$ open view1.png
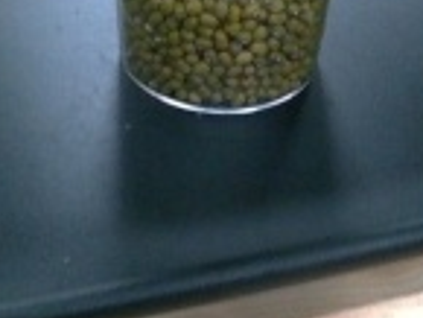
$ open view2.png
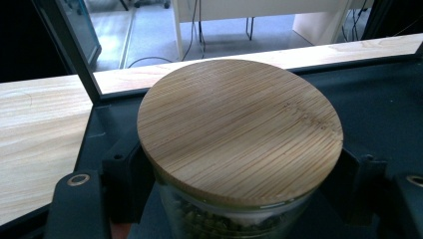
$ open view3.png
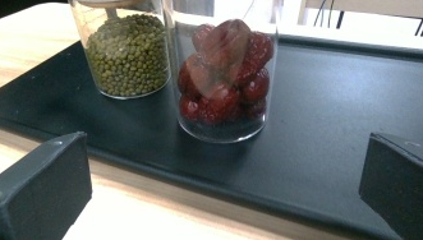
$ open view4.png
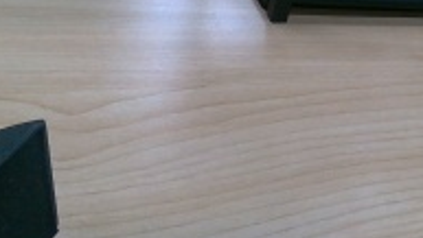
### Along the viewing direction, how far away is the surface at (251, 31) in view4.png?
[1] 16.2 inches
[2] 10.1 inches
2

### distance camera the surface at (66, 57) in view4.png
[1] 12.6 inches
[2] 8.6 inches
2

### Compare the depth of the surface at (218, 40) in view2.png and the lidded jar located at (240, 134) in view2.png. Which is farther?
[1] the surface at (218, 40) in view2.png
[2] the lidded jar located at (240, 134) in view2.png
1

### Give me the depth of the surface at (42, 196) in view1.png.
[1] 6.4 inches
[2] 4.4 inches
1

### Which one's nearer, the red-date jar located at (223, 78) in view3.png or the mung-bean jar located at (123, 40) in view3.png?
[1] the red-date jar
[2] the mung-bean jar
1

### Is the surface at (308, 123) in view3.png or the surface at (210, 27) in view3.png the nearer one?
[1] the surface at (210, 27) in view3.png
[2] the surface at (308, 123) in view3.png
1

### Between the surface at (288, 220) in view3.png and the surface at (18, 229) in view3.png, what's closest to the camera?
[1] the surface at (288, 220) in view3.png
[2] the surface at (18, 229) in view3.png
2

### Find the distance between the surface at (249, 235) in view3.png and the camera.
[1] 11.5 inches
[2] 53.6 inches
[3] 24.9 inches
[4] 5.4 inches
4

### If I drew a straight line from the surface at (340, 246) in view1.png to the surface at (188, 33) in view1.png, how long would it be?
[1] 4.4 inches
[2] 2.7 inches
2

